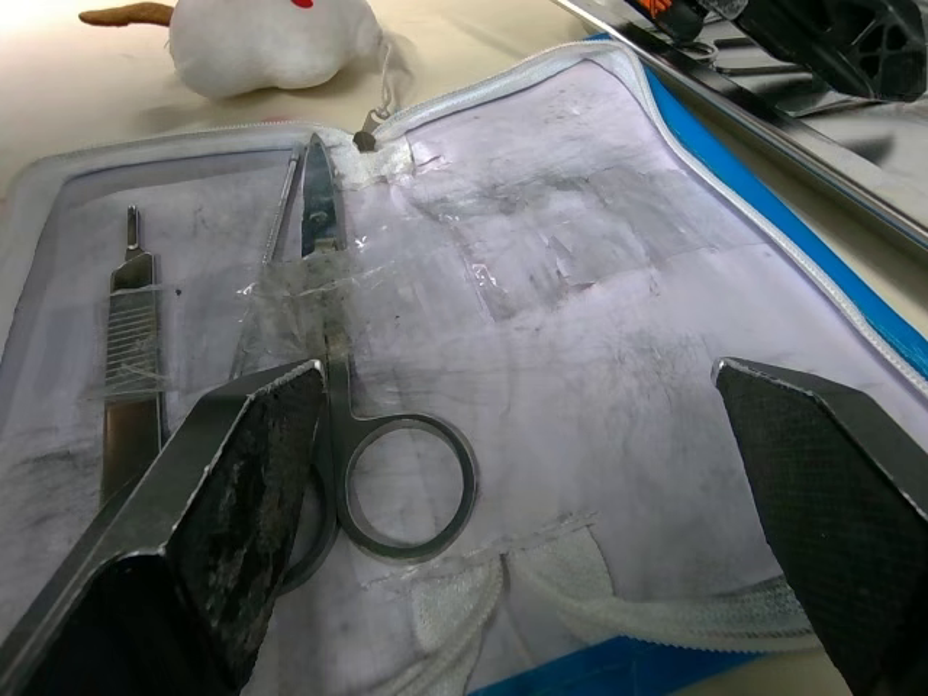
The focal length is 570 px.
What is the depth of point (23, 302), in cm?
12.4
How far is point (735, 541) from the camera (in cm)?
8.2
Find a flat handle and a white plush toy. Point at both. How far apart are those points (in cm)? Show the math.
Flat handle: pixel (131, 332), depth ≈ 11.8 cm
White plush toy: pixel (277, 36), depth ≈ 19.2 cm
Difference in the image plane ≈ 10.2 cm
Depth difference = 19.2 - 11.8 = 7.4 cm
Distance = sqrt(difference in the image plane^2 + depth difference^2) = sqrt(10.2^2 + 7.4^2) = 12.6 cm
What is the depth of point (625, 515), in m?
0.091
